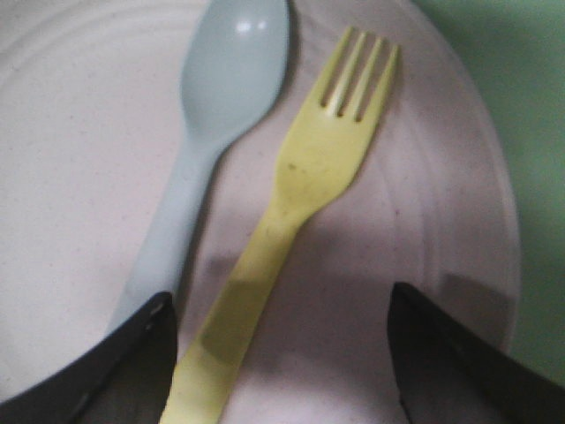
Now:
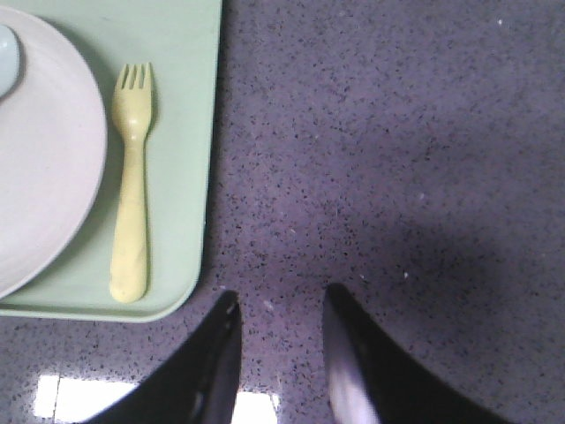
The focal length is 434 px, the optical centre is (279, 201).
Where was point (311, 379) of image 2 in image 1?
out of view
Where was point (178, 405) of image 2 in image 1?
on the gripper
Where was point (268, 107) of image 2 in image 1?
out of view
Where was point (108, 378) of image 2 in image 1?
out of view
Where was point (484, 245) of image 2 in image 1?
out of view
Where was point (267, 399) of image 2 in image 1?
out of view
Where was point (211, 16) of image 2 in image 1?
out of view
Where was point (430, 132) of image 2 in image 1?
out of view
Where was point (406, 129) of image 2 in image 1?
out of view
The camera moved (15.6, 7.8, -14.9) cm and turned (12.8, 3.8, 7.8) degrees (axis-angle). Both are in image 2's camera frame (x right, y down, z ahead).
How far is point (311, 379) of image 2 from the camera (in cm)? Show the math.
In image 1: out of view, so can't triangulate
Depth ≈ 25.7 cm
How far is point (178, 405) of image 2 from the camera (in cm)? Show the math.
In image 1: it moves with the camera, so can't triangulate
Depth ≈ 6.5 cm
